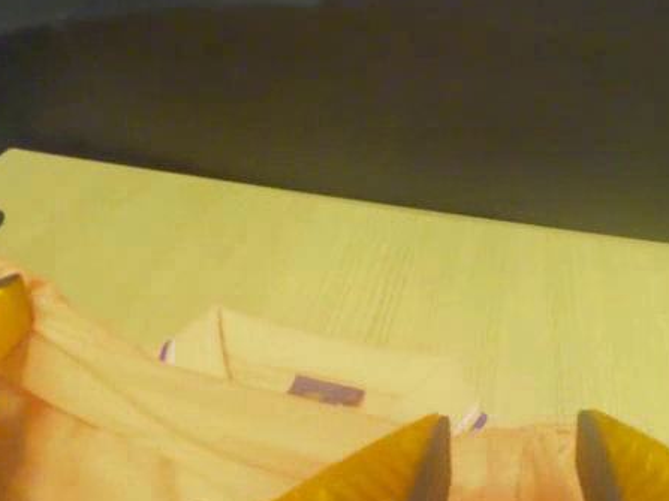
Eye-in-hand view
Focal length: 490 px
Straight-line distance, point (623, 35) to point (561, 162) in cm? Tell me briefly.
It comes to 10.7 centimetres.
Straight-line distance, point (343, 216) to point (335, 147) in cm? Tell me briefly.
It comes to 5.7 centimetres.
Straight-line distance, point (330, 238) to point (300, 183) in cm? Tell me briefly.
It comes to 6.9 centimetres.
